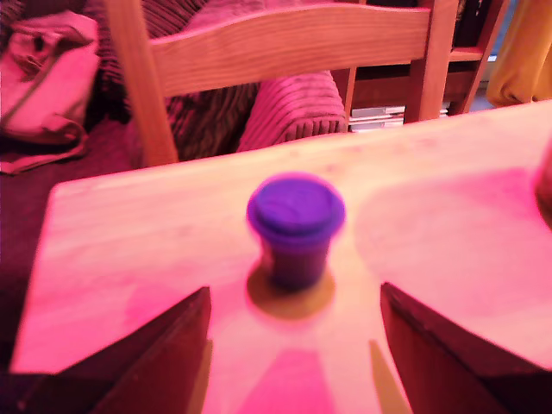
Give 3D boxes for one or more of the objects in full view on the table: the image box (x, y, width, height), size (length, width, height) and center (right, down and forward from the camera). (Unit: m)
- purple lidded cup: [247, 173, 98, 118], [0.032, 0.027, 0.046], [0.007, 0.015, 0.150] m

